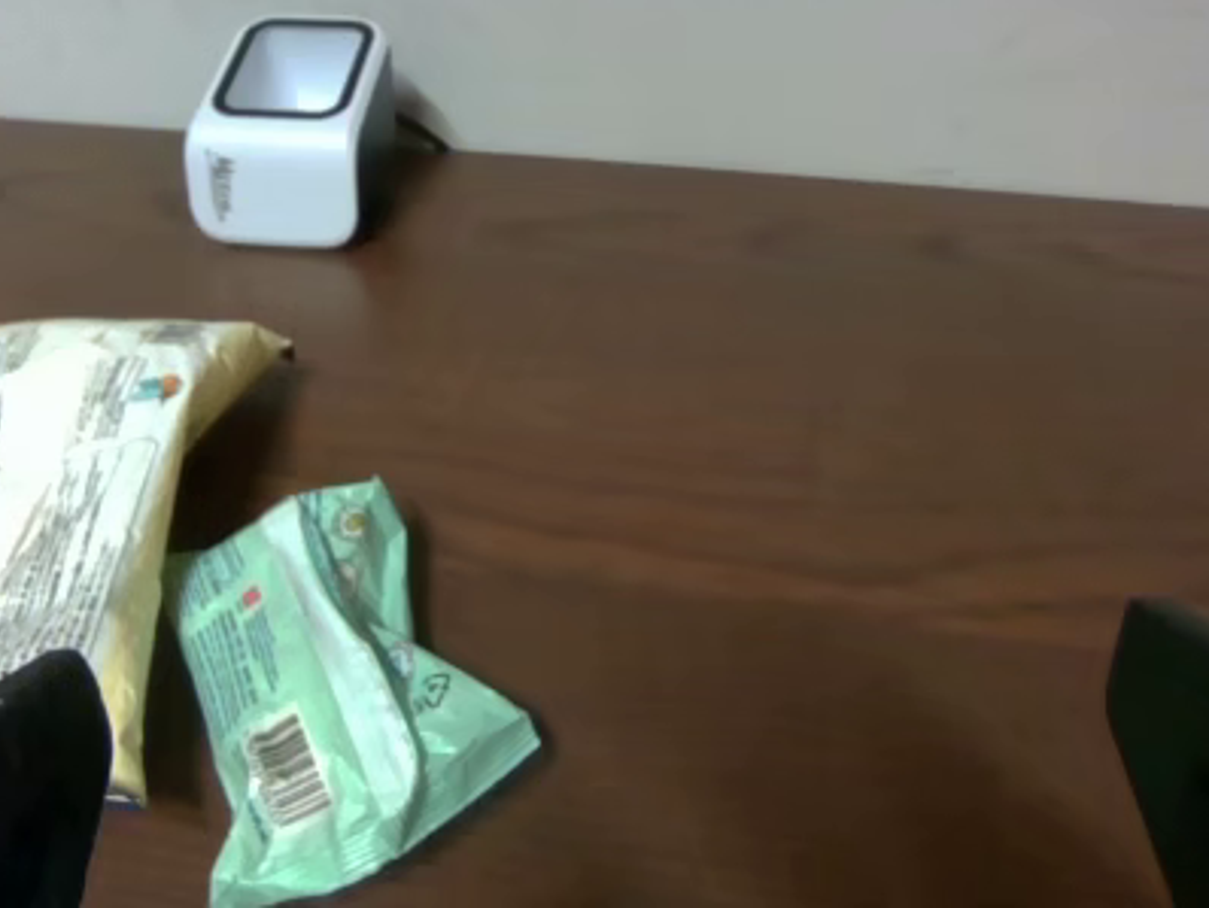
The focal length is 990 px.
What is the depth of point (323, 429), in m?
0.378
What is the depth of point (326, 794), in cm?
22.2
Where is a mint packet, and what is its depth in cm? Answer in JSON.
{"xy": [363, 739], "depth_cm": 22.9}
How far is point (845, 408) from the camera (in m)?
0.388
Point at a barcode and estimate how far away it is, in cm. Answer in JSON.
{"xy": [280, 760], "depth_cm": 22.6}
